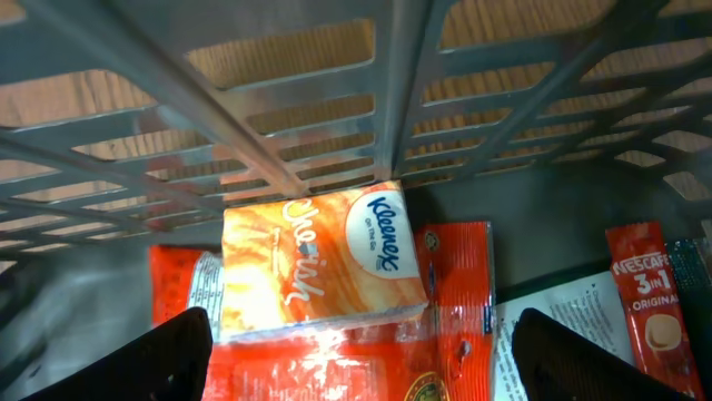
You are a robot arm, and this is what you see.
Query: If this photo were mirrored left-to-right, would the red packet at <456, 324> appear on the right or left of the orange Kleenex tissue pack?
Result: left
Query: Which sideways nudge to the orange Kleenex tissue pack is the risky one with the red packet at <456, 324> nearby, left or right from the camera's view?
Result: right
